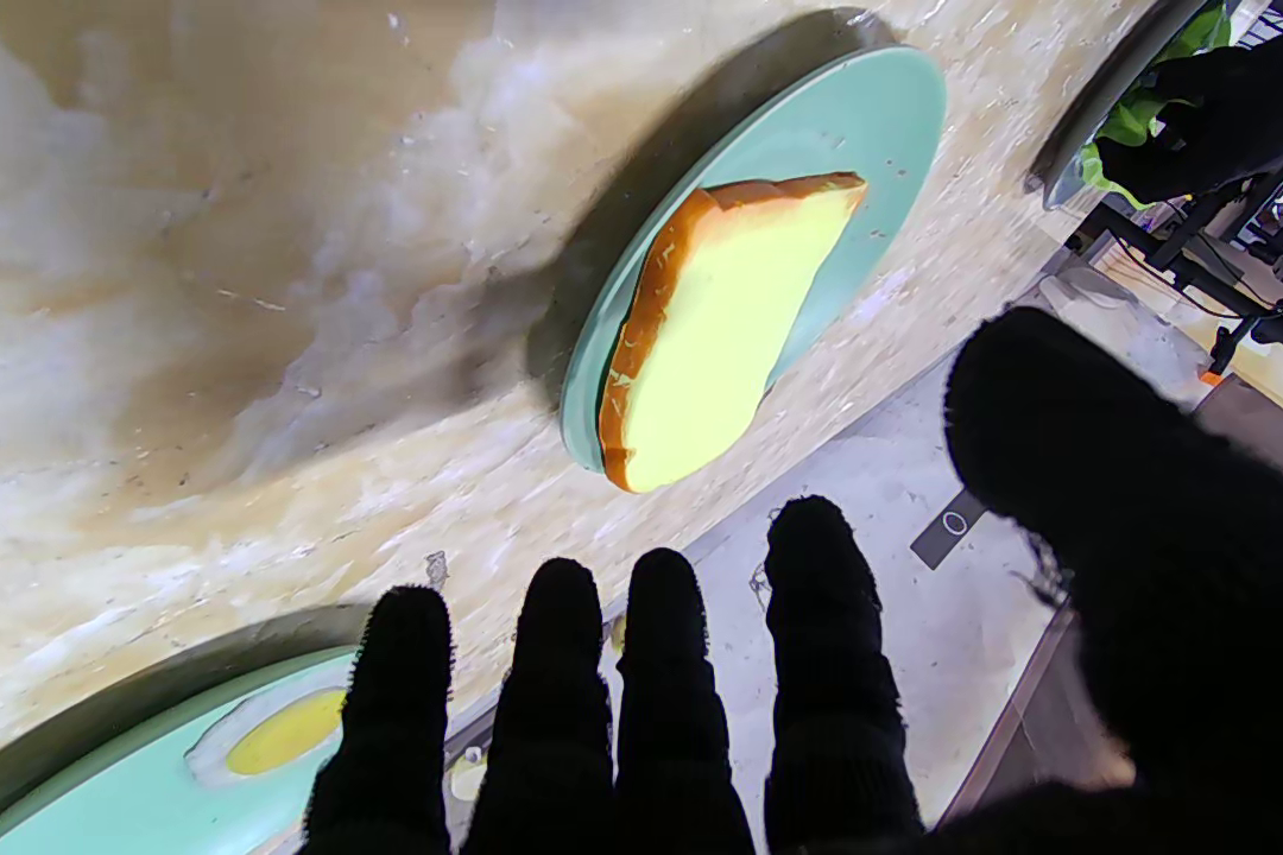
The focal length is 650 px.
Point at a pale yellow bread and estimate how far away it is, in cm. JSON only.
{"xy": [747, 239], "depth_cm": 20.6}
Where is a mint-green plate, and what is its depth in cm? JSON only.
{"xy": [853, 120], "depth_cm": 21.2}
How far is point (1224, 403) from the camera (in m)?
0.921
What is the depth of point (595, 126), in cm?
15.1
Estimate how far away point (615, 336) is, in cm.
20.2
